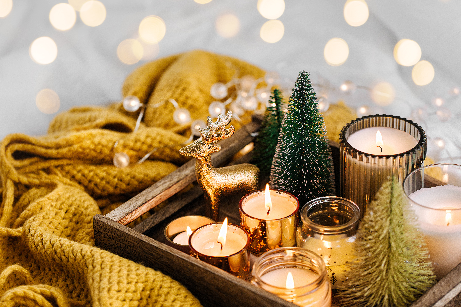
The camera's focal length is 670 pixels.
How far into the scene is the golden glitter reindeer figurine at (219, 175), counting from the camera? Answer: 70.1cm.
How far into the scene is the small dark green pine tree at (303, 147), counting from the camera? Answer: 69.1cm.
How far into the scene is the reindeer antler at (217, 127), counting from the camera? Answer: 66.8cm.
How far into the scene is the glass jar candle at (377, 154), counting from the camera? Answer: 65.5cm.
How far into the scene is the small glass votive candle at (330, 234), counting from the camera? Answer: 60.7cm.
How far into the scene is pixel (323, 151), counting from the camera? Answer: 70.2cm.
